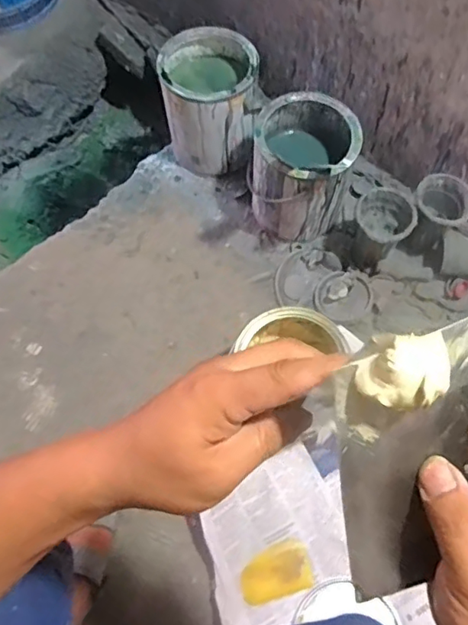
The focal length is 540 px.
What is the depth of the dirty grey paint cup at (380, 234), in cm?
91.4
